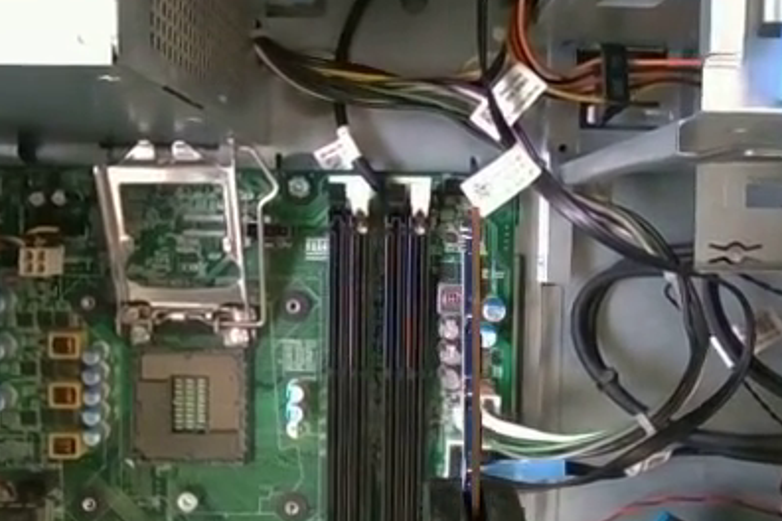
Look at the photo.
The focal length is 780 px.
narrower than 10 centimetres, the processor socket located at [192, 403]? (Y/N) Y
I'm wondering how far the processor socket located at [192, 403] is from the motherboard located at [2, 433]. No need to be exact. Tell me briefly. Just about 7 centimetres.
